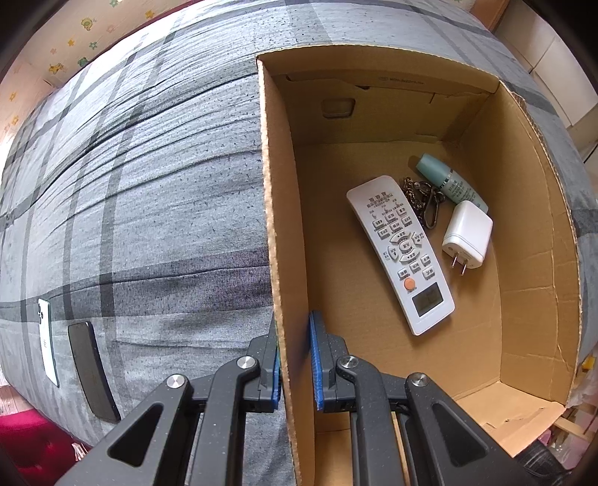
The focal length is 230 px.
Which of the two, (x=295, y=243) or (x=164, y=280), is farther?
(x=164, y=280)

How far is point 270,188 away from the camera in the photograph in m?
0.092

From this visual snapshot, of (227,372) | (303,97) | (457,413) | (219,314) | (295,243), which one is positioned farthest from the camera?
(219,314)

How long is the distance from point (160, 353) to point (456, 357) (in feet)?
0.986

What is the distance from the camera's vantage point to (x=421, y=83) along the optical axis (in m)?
0.127

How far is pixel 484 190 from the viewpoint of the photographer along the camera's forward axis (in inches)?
6.96

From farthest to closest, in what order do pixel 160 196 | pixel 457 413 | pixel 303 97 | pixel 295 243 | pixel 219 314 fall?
pixel 160 196 > pixel 219 314 > pixel 303 97 > pixel 295 243 > pixel 457 413

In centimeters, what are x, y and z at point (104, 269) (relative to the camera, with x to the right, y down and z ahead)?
(-24.3, 1.5, 21.7)

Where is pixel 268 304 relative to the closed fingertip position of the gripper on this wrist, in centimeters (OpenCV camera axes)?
(-2.3, 0.5, 6.5)

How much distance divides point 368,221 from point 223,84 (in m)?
0.278

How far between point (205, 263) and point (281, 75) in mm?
176

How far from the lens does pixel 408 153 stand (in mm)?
203

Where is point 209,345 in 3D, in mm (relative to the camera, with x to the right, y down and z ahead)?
(-80, 82, 193)

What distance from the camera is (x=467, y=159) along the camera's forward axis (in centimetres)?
19.1

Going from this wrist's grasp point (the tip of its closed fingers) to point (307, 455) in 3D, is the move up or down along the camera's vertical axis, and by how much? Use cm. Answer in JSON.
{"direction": "down", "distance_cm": 7.0}

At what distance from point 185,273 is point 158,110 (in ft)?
0.888

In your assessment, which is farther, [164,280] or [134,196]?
[134,196]

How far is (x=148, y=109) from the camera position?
0.260m

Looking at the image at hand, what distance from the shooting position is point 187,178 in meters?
0.225

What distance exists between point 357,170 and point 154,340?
0.270 m

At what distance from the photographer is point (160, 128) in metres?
0.247

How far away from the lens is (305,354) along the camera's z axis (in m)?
0.107

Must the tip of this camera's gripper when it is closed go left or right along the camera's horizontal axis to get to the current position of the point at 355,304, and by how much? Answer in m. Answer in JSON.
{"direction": "right", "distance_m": 0.052}

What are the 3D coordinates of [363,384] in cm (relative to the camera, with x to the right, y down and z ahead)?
(2.3, 4.3, 6.7)

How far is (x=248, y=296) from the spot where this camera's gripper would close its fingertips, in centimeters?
7.9

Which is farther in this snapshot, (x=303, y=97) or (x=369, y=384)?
(x=303, y=97)

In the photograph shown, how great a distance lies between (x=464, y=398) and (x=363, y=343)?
143 millimetres
